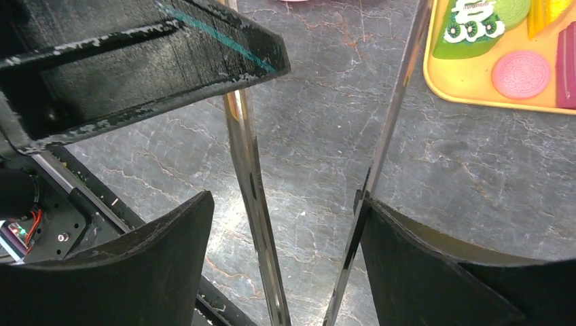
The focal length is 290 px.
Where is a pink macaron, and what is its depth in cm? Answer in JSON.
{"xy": [522, 71], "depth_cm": 25.9}
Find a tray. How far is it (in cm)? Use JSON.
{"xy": [458, 78], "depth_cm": 27.6}
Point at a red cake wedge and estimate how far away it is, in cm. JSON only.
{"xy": [562, 56], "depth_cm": 25.4}
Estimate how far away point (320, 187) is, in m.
0.301
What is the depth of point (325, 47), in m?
0.310
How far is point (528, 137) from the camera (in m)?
0.264
